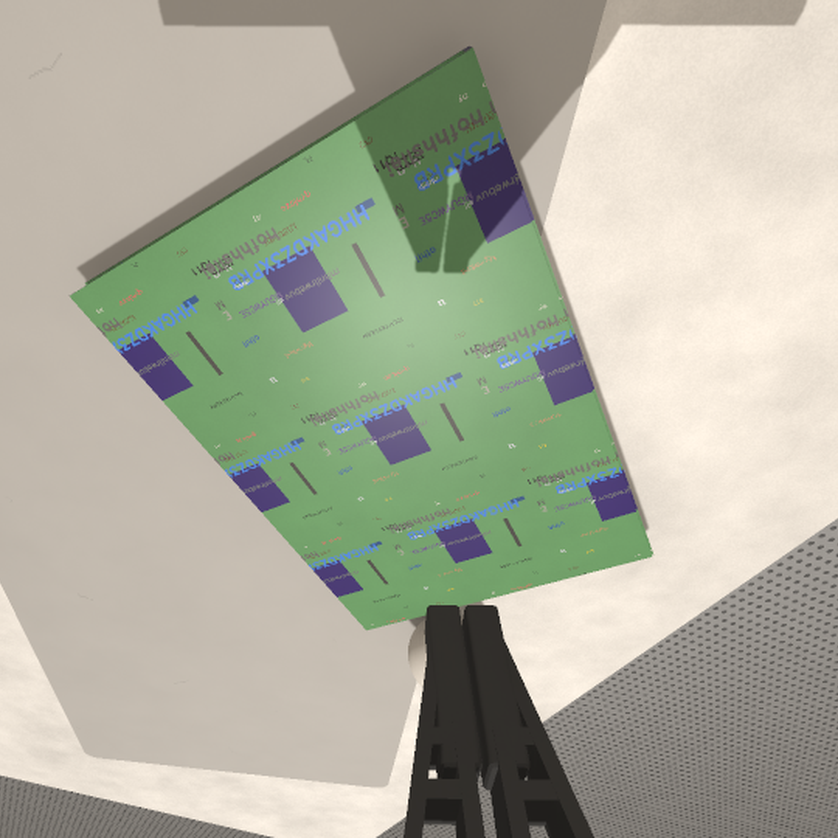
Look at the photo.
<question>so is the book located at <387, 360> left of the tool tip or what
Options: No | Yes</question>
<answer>Yes</answer>
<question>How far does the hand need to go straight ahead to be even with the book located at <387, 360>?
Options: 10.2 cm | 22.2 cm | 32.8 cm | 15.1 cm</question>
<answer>10.2 cm</answer>
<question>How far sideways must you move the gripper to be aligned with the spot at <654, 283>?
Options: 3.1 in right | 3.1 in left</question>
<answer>3.1 in right</answer>
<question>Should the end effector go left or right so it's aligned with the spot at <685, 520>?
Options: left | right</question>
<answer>right</answer>
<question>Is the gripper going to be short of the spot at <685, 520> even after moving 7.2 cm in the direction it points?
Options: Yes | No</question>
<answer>Yes</answer>
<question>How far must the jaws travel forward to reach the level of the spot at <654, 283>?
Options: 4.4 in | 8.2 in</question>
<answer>4.4 in</answer>
